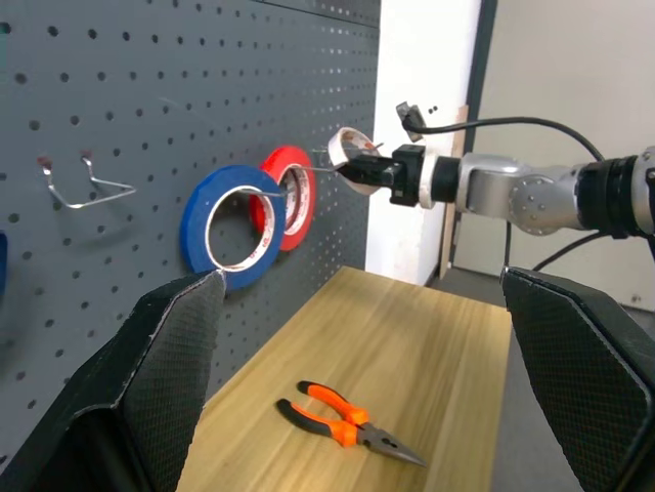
The camera depth at the spot at pixel (348, 158) is 43.7 cm.
The real-world distance between the spot at pixel (348, 158) and the spot at pixel (399, 384) is approximately 26.3 cm.
From the camera's viewpoint, the farther of the spot at pixel (268, 54) and the spot at pixel (16, 313) is the spot at pixel (268, 54).
Of the spot at pixel (399, 384) and the spot at pixel (234, 447), the one with the larger depth is the spot at pixel (399, 384).
Measured from the camera, the spot at pixel (603, 294) is 7.7 cm away.
The spot at pixel (338, 400) appears at a camera distance of 42.5 cm.
The distance of the spot at pixel (234, 447) from the spot at pixel (603, 294) is about 38.0 cm.
